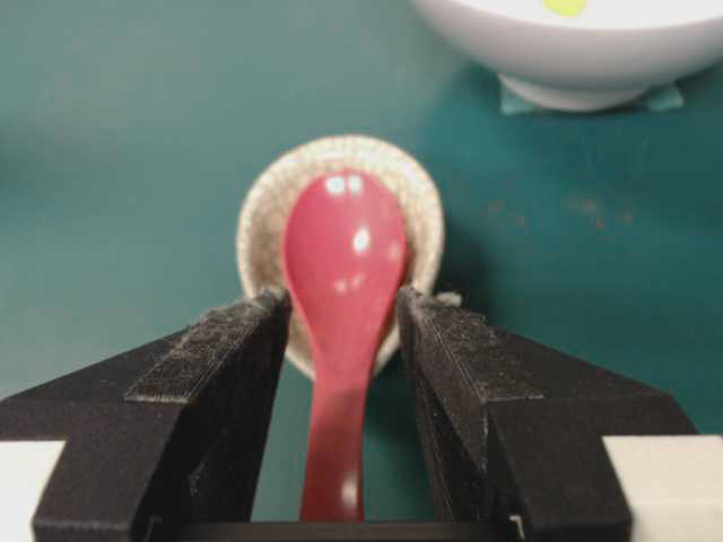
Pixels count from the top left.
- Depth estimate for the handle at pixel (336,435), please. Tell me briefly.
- The camera is 0.163m from the handle at pixel (336,435).
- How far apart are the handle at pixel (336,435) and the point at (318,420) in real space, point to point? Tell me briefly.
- Around 0.006m, point to point.
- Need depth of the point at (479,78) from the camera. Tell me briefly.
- The depth is 0.295m.
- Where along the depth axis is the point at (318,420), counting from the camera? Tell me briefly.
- Somewhere near 0.166m.
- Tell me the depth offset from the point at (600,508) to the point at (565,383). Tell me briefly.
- It's 0.025m farther away.
